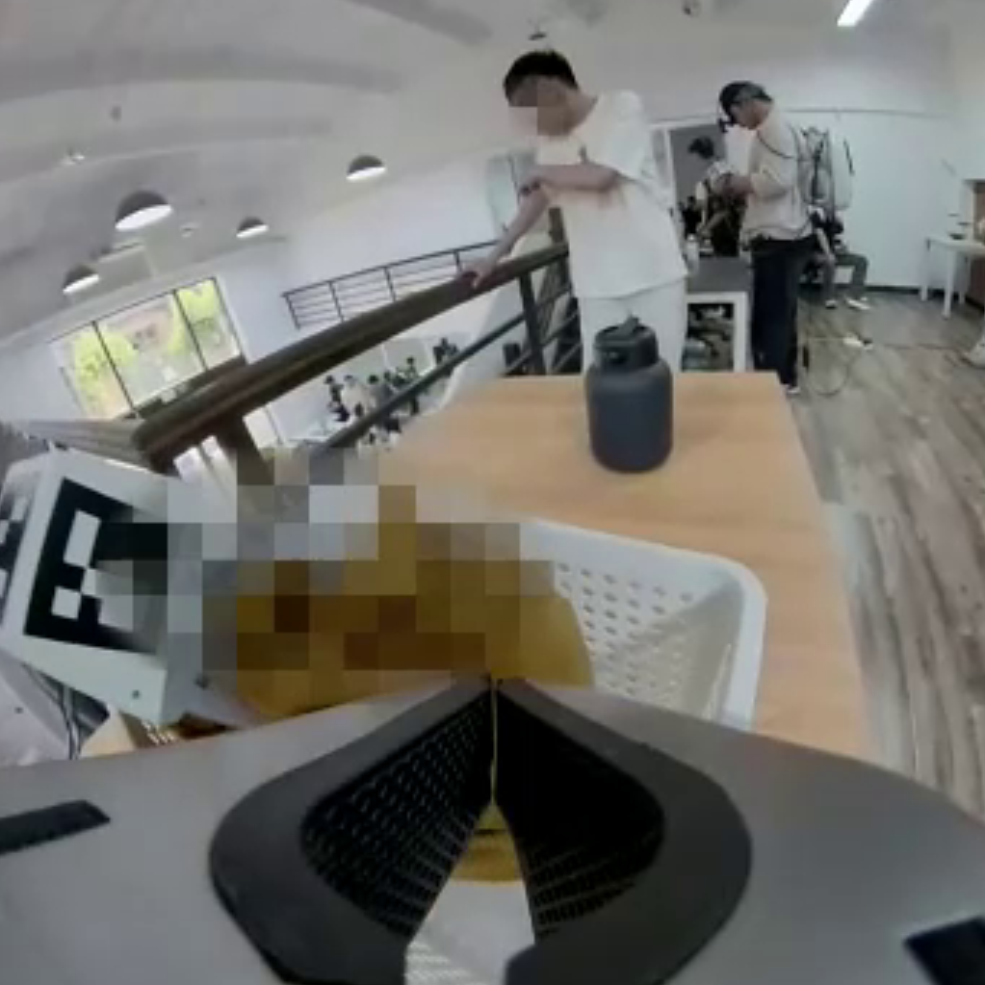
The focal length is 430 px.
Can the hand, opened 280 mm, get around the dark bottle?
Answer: Yes
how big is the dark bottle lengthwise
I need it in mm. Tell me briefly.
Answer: In the real world, the longest dimension of the dark bottle is about 228 mm.
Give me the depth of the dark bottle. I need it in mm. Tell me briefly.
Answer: The distance between the lens and the dark bottle is 599 mm.
